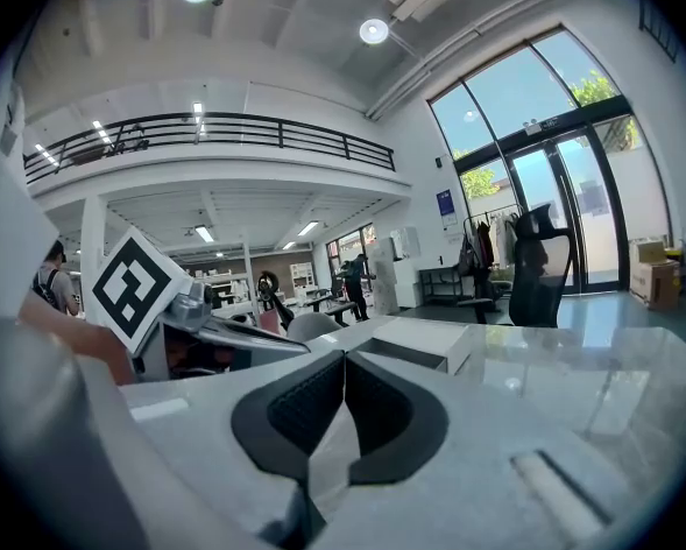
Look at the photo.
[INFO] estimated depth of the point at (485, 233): 2.30 metres
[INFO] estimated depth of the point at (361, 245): 4.97 metres
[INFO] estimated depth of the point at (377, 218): 4.37 metres
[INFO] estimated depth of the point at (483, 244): 2.29 metres
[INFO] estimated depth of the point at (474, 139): 2.24 metres
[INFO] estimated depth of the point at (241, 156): 1.85 metres
